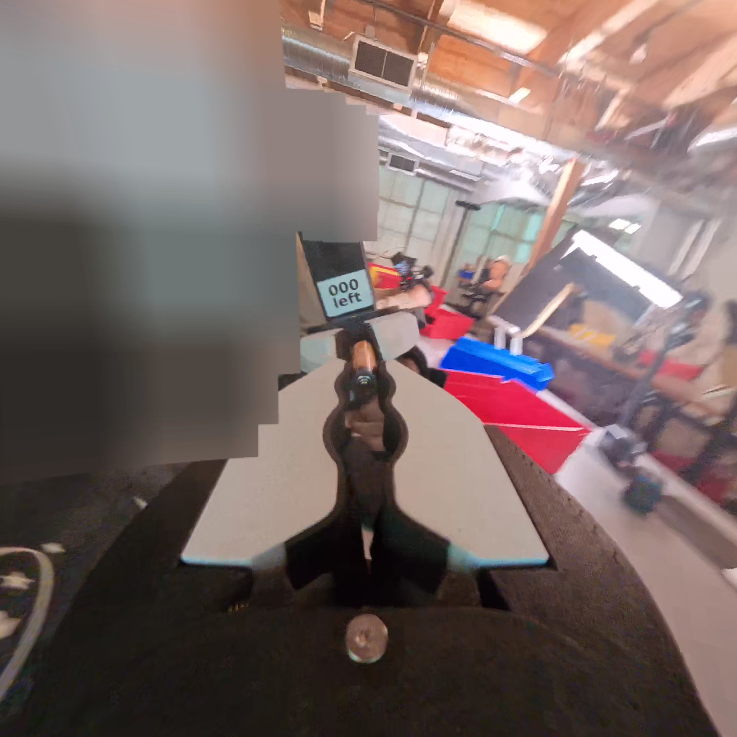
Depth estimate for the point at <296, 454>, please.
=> 3.3 in
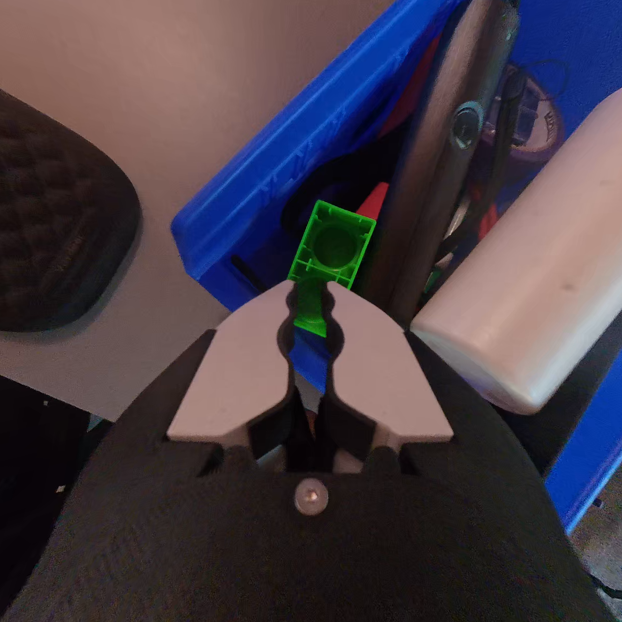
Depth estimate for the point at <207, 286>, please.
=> 5.8 in
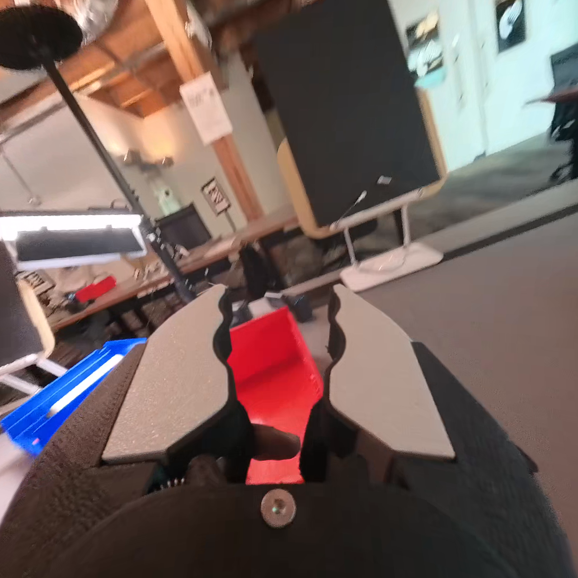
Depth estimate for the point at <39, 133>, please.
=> 168.1 in
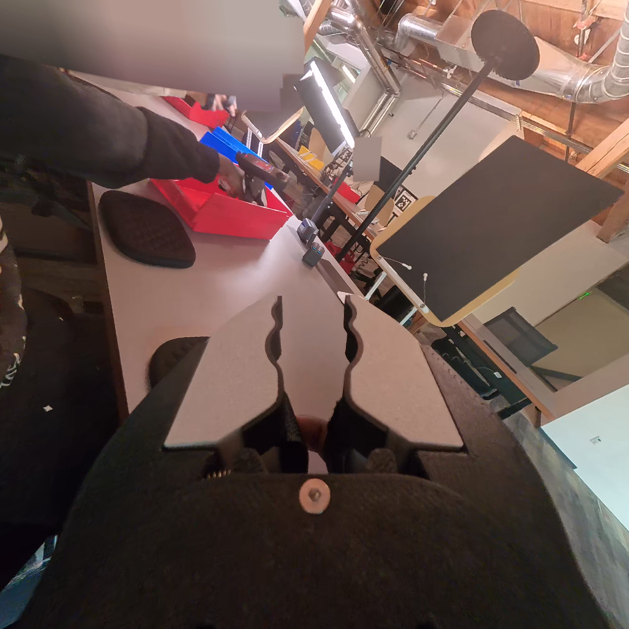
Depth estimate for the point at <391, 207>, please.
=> 86.8 in
